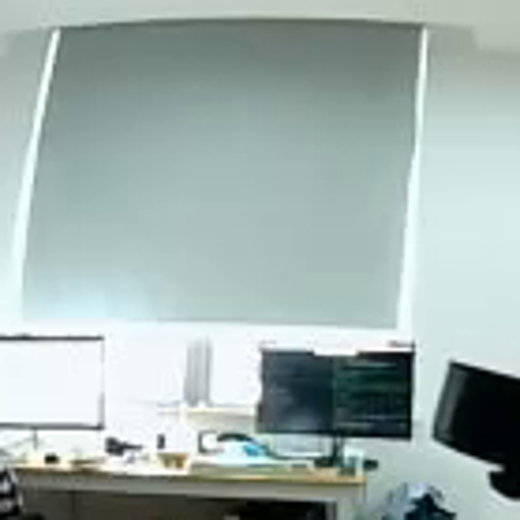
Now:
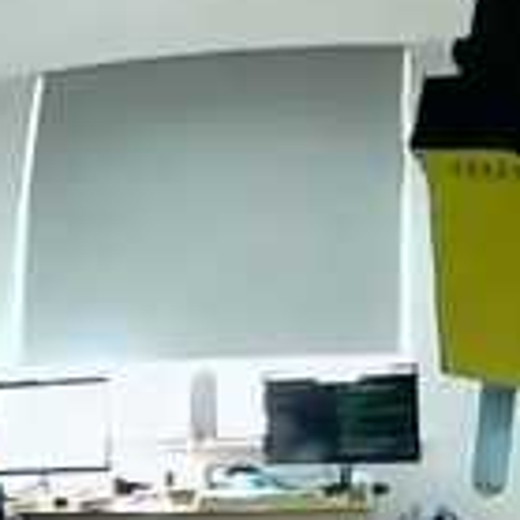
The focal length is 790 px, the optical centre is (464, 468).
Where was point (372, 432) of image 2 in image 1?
[365, 407]
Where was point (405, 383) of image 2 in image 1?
[402, 361]
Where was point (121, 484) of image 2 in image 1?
[113, 444]
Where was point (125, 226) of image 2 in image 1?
[132, 186]
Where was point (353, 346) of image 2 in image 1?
[352, 320]
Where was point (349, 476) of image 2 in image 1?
[340, 450]
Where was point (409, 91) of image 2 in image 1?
[424, 71]
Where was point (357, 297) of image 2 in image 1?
[358, 272]
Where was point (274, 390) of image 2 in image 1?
[271, 360]
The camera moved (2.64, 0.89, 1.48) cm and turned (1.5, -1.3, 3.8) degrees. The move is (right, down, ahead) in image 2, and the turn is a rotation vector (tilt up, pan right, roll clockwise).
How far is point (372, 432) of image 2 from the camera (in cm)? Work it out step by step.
In image 1: (365, 407)
Lens distortion: small
With the camera's turn undone = (365, 407) rotated by (-1.5, 1.3, -3.8) degrees = (380, 434)
Parallax in x = 380 - 372 = 8 px, too small to triangulate
Depth ≈ 267.1 cm
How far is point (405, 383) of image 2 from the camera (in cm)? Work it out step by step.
In image 1: (402, 361)
Lens distortion: small
With the camera's turn undone = (402, 361) rotated by (-1.5, 1.3, -3.8) degrees = (414, 386)
Parallax in x = 414 - 405 = 9 px, too small to triangulate
Depth ≈ 267.6 cm
